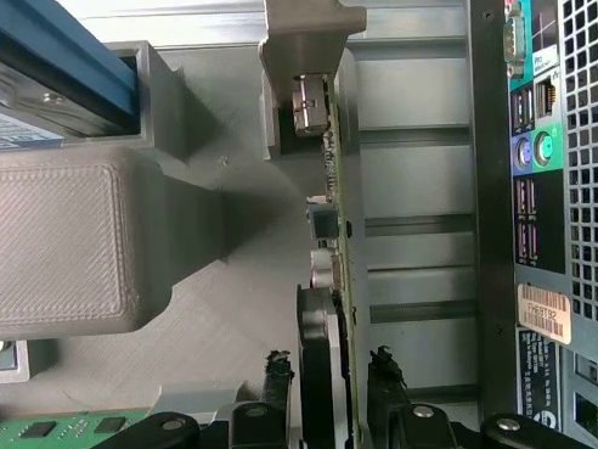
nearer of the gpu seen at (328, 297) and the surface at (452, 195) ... the gpu seen at (328, 297)
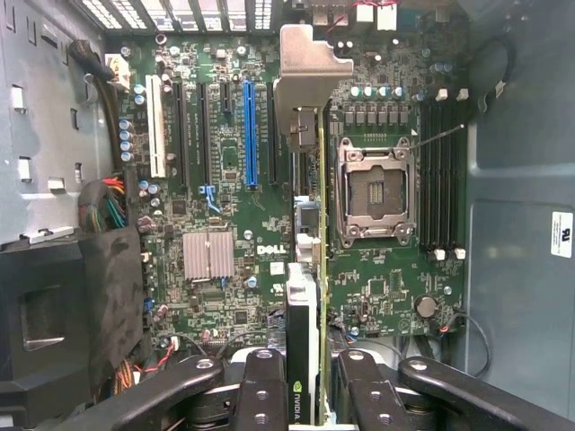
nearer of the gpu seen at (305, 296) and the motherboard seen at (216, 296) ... the gpu
